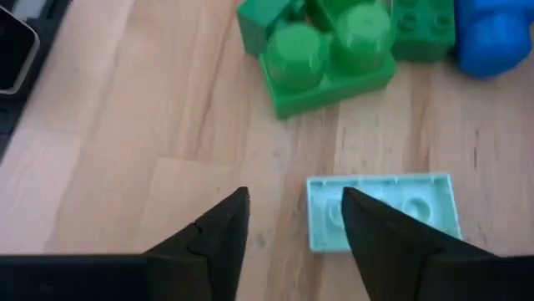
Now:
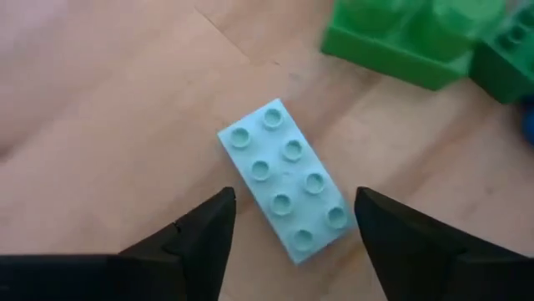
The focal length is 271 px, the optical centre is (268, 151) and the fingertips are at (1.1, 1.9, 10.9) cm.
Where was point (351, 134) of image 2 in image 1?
[351, 165]
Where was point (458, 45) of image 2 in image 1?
[379, 57]
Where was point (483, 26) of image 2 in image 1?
[385, 35]
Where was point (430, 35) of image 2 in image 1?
[352, 61]
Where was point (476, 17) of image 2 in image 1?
[376, 35]
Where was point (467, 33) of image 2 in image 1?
[377, 48]
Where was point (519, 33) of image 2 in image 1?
[411, 17]
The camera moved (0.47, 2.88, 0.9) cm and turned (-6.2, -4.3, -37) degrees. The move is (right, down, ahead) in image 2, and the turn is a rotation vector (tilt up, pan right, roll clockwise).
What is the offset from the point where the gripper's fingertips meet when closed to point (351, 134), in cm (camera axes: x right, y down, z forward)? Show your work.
Same point in image 1: (351, 165)
Lens distortion: small
With the camera's turn undone = (351, 165) rotated by (6.2, 4.3, 37) degrees = (355, 192)
Shift in y = 192 - 134 = 58 px
Pixels from centre = 192 - 151 = 41 px
Depth = (focal length * move down - pixels from centre * move ahead) / shift = (271 * 2.88 - 41 * 0.9) / 58 = (780.48 - 36.9) / 58 = 743.58 / 58 = 12.8 cm
Right of the camera = (x - centre x) * depth / focal length = (351 - 268) * 12.8 / 271 = 3.9 cm
Down from the camera = (y - centre y) * depth / focal length = (134 - 151) * 12.8 / 271 = -0.8 cm
Offset = (right, down, depth) - fingertips = (3.9, -0.8, 12.8) - (1.1, 1.9, 10.9) = (2.8, -2.7, 1.9) cm
Between the fingers? no
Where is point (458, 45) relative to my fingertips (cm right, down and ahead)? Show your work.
Same point in image 1: (379, 57)
Lens distortion: small
With the camera's turn undone = (379, 57) rotated by (6.2, 4.3, 37) degrees = (453, 121)
Shift in y = 121 - 45 = 76 px
Pixels from centre = 121 - 151 = -30 px
Depth = (focal length * move down - pixels from centre * move ahead) / shift = (271 * 2.88 - (-30) * 0.9) / 76 = (780.48 - (-27)) / 76 = 807.48 / 76 = 10.6 cm
Right of the camera = (x - centre x) * depth / focal length = (458 - 268) * 10.6 / 271 = 7.4 cm
Down from the camera = (y - centre y) * depth / focal length = (45 - 151) * 10.6 / 271 = -4.1 cm
Offset = (right, down, depth) - fingertips = (7.4, -4.1, 10.6) - (1.1, 1.9, 10.9) = (6.3, -6.0, -0.3) cm
Between the fingers? no
